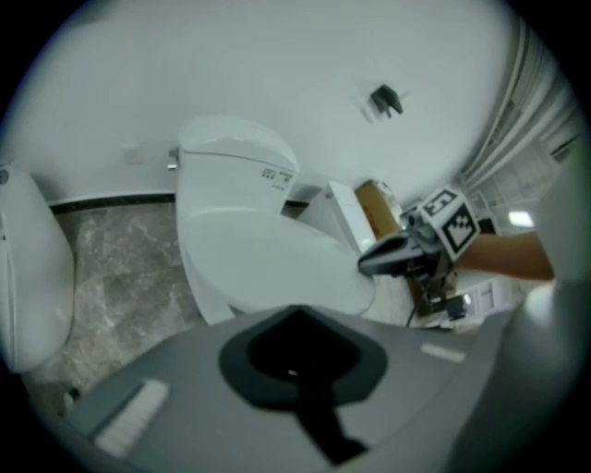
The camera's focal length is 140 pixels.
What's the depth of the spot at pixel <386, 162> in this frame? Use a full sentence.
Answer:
Looking through the camera, the spot at pixel <386, 162> is about 1.070 meters away.
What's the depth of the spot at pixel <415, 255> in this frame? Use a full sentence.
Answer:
Looking through the camera, the spot at pixel <415, 255> is about 0.163 meters away.
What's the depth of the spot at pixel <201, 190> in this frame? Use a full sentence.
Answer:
Looking through the camera, the spot at pixel <201, 190> is about 0.331 meters away.
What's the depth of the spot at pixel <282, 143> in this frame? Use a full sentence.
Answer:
Looking through the camera, the spot at pixel <282, 143> is about 0.396 meters away.
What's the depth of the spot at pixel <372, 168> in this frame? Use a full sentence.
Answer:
Looking through the camera, the spot at pixel <372, 168> is about 1.123 meters away.
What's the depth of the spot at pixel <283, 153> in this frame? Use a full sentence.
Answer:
Looking through the camera, the spot at pixel <283, 153> is about 0.378 meters away.
